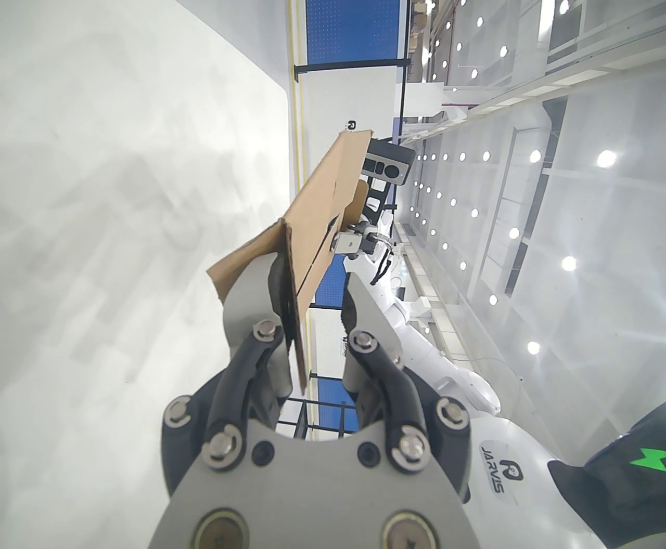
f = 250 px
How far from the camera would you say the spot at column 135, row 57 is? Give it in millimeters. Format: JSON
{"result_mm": 199}
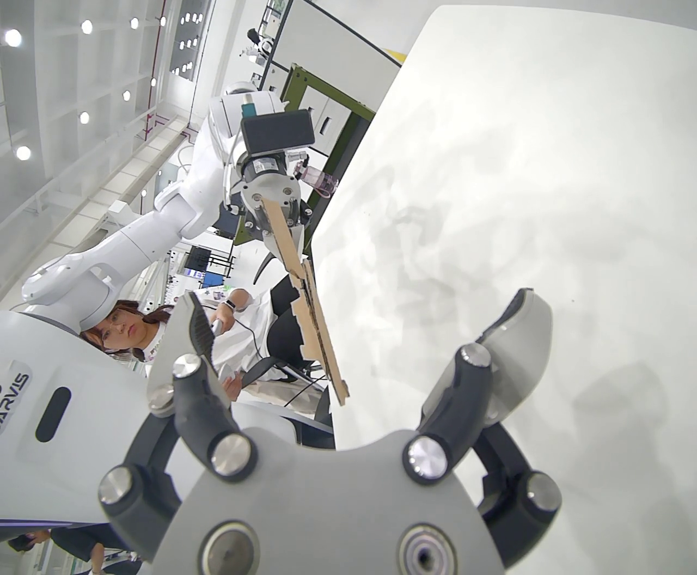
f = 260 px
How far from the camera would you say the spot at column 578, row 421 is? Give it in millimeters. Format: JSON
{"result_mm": 167}
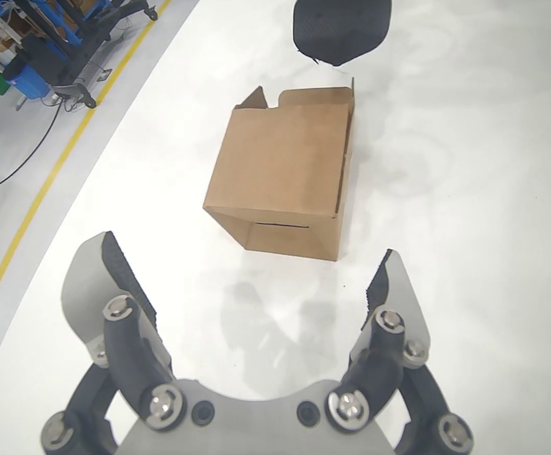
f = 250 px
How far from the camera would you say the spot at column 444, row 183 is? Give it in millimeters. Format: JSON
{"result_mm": 206}
